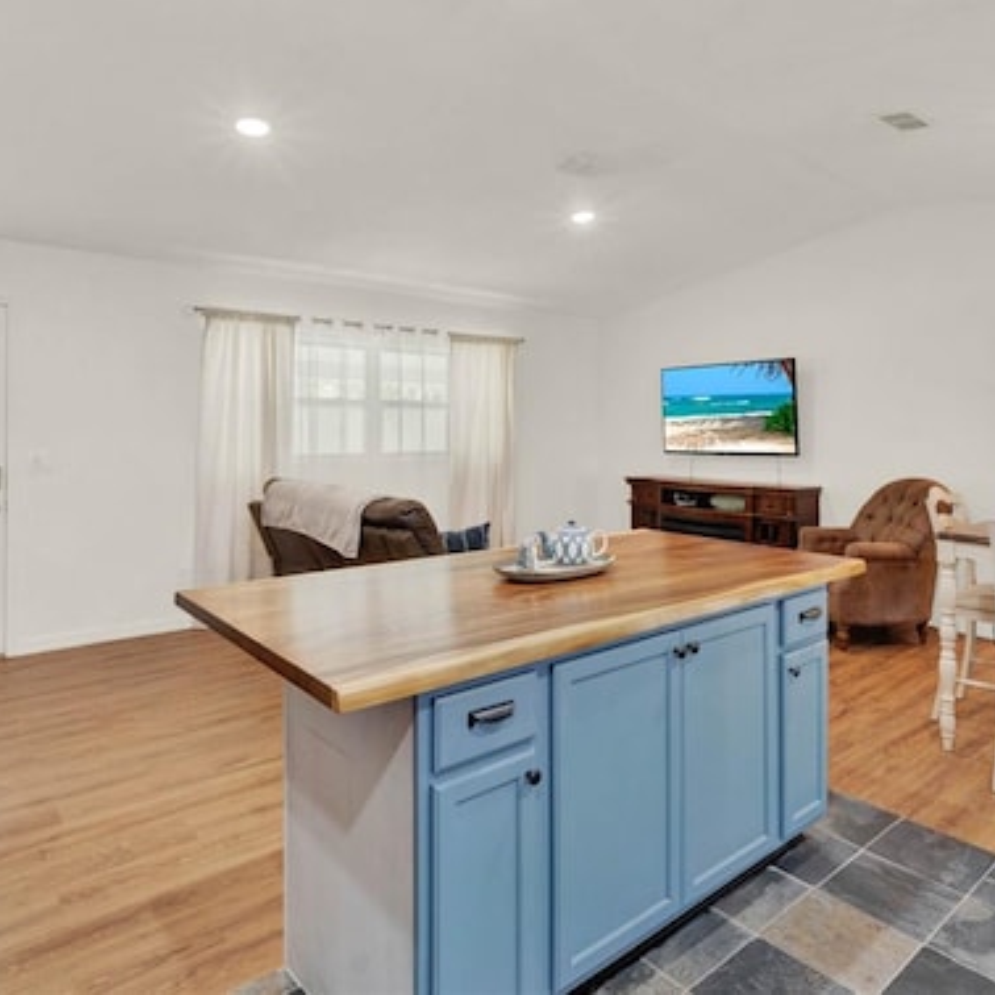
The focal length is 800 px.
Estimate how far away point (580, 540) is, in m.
2.256
